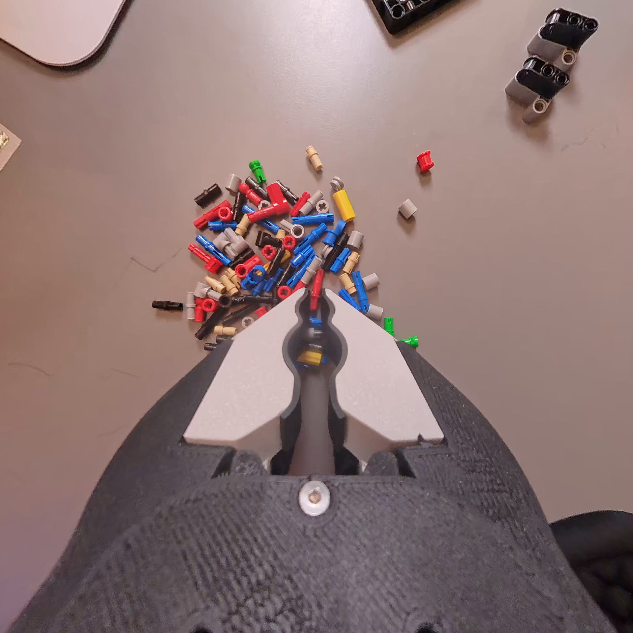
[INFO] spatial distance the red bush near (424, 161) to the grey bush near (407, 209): 2.7 cm
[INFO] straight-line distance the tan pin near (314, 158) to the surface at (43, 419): 22.5 cm
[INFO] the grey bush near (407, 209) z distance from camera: 14.6 cm
